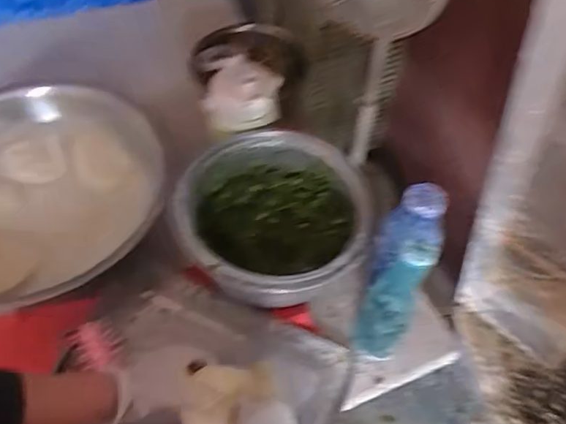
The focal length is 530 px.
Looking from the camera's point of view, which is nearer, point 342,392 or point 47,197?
point 342,392

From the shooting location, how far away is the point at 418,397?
940 millimetres

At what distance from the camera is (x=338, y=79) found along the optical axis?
1.560 metres

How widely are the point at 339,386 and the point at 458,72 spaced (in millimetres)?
1425

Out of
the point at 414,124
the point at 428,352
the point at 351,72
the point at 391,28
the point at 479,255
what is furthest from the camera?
the point at 414,124

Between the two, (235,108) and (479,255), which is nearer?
(479,255)

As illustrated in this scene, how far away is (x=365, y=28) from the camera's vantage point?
1036 mm

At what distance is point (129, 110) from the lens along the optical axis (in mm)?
843

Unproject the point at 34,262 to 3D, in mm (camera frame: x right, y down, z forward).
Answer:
(-342, 70, 722)

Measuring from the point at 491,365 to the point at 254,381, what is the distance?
0.271 m

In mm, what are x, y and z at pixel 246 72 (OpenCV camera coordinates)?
(-53, -199, 759)

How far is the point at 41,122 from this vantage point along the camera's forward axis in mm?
828

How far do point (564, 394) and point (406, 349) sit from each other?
0.185 meters

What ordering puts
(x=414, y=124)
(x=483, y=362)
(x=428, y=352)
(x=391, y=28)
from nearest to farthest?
1. (x=483, y=362)
2. (x=428, y=352)
3. (x=391, y=28)
4. (x=414, y=124)

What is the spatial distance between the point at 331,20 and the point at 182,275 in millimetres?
850

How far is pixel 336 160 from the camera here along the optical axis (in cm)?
77.1

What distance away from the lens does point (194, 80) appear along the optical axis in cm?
81.1

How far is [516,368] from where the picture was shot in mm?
596

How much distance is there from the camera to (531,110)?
0.367 m

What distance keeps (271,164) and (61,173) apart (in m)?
0.313

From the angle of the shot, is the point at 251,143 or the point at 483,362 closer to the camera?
the point at 483,362

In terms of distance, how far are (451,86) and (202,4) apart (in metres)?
0.930

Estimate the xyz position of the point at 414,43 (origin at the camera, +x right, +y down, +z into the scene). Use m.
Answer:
(0.422, -0.543, 1.727)
